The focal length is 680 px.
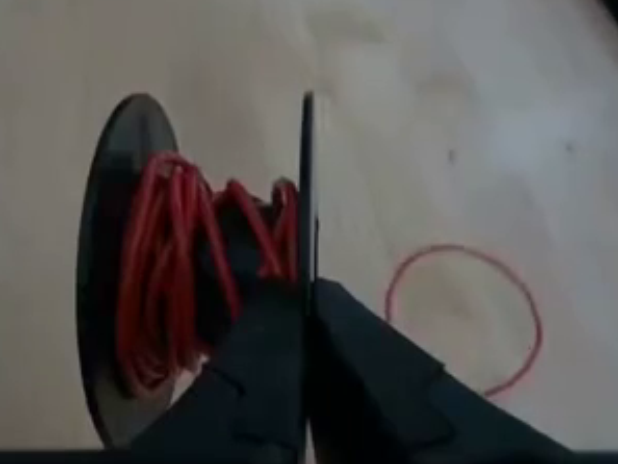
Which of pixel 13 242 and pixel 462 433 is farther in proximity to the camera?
pixel 13 242

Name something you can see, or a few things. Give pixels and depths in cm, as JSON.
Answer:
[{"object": "dark spool", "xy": [123, 279], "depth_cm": 12.0}]

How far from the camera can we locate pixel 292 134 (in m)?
0.33

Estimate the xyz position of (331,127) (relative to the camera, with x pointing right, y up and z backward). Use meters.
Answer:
(0.010, 0.052, -0.338)

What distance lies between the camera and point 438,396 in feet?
0.23

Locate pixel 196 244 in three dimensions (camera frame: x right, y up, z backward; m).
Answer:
(-0.022, -0.002, -0.129)

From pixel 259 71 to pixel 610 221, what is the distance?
192 millimetres

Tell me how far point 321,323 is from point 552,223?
279 mm

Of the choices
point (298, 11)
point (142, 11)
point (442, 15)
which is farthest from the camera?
point (442, 15)

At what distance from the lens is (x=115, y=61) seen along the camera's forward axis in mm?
324

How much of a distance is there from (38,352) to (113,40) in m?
0.17

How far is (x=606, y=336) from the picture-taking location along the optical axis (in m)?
0.32

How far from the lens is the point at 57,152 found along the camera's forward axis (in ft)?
0.94

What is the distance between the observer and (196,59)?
0.34m

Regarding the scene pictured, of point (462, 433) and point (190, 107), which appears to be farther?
point (190, 107)

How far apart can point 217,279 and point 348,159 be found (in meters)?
0.21

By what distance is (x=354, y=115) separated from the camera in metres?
0.35

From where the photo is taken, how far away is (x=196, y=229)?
130mm
